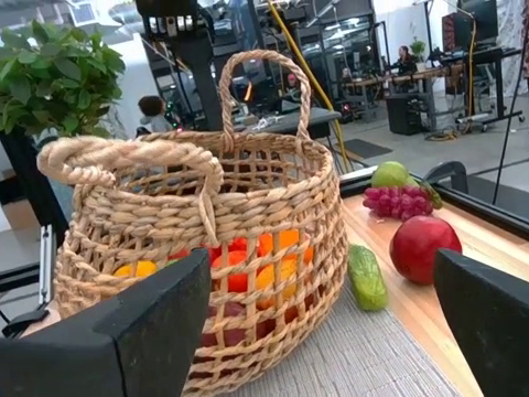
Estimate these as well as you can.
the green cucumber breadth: 3.7 centimeters
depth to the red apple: 40.5 centimeters
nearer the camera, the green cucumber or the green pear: the green cucumber
